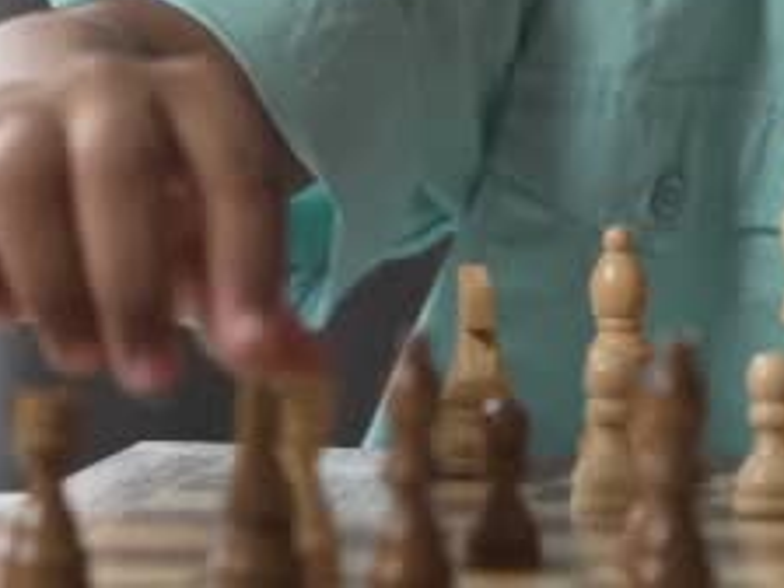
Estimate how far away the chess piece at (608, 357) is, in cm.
146.0
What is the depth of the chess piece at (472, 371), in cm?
150.4
